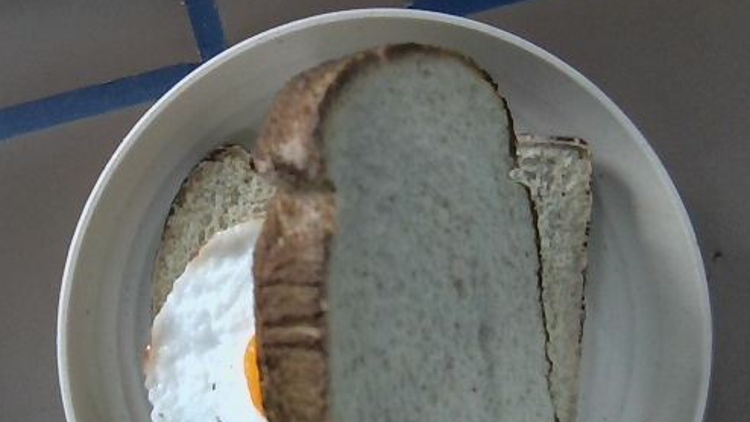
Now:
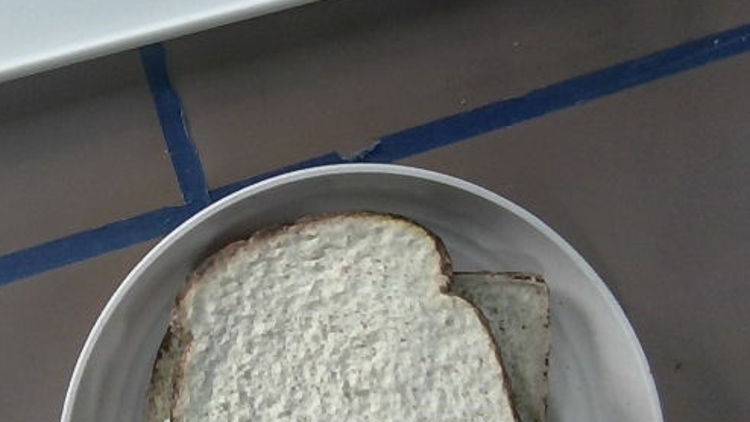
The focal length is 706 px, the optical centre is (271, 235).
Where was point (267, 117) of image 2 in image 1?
out of view
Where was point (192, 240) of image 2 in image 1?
[211, 84]
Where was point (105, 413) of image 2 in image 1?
[111, 272]
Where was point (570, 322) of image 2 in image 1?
[610, 196]
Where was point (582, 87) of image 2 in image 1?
out of view
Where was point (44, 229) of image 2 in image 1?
[48, 82]
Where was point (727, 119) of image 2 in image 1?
out of view
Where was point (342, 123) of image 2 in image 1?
out of view
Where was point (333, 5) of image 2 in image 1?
out of view
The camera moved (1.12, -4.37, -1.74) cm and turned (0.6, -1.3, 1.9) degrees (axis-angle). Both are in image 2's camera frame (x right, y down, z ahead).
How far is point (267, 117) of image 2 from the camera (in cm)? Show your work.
Same point in image 1: out of view, so can't triangulate
Depth ≈ 25.7 cm
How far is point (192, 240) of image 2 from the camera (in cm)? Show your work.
Same point in image 1: (211, 84)
Lens distortion: small
With the camera's turn undone = (211, 84) rotated by (-0.6, 1.3, -1.9) degrees = (222, 94)
Shift in y = 94 − 240 = -146 px
Pixels from centre = 94 − 235 = -141 px
Depth = (focal length × move down − pixels from centre × move ahead) / shift = (706 × (-4.37) − (-141) × (-1.74)) / (-146) = (-3085.22 − 245.34) / (-146) = -3330.56 / (-146) = 22.8 cm
